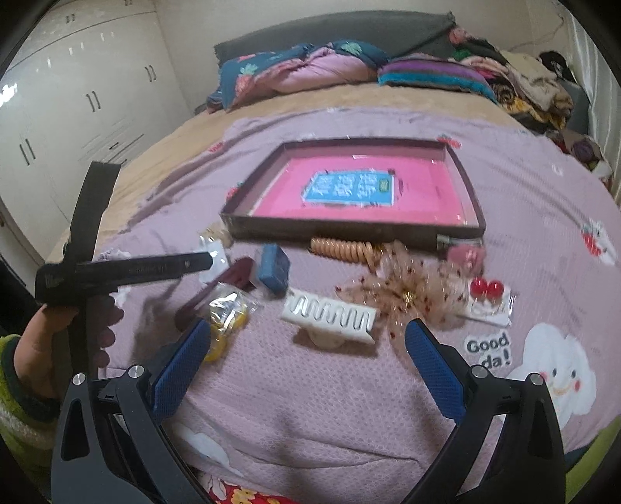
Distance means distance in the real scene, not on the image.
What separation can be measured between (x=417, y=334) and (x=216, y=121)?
1.286 meters

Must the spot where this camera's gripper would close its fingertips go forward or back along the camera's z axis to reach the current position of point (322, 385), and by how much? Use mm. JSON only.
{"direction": "forward", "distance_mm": 32}

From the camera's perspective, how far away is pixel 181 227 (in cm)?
34.8

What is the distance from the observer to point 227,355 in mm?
191

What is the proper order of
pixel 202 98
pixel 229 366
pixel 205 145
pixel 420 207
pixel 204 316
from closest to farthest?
pixel 229 366
pixel 204 316
pixel 420 207
pixel 205 145
pixel 202 98

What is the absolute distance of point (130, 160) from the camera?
67.49 inches

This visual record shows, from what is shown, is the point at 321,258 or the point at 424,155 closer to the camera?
the point at 321,258

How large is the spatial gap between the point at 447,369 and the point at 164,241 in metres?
0.382

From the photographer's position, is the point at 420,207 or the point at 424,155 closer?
the point at 420,207

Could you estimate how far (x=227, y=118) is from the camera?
102.1 centimetres

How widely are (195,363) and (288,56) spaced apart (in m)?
1.455

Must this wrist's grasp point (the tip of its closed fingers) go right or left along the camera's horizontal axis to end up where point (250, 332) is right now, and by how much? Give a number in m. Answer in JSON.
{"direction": "left", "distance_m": 0.054}

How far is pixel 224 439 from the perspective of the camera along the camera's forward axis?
0.484ft

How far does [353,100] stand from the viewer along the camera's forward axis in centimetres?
73.4

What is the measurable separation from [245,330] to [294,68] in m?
1.347

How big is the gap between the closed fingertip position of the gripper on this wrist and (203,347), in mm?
59

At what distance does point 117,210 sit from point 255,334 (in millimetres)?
666

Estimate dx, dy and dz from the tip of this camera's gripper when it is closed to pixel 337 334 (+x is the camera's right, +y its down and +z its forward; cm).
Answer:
(2.0, 2.1, 3.6)

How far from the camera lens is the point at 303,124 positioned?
55.3 centimetres

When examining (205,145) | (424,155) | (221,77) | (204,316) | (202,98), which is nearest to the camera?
(204,316)

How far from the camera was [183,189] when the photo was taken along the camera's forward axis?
0.440 m

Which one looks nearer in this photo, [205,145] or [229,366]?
[229,366]

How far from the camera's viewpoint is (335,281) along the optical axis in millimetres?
223

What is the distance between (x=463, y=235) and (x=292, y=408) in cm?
21.3

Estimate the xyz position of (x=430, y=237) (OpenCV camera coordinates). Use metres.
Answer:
(0.117, -0.016, 0.208)

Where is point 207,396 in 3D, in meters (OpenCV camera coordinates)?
(-0.087, 0.123, 0.167)

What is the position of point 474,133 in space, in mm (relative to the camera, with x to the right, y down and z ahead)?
(392, -287, 404)
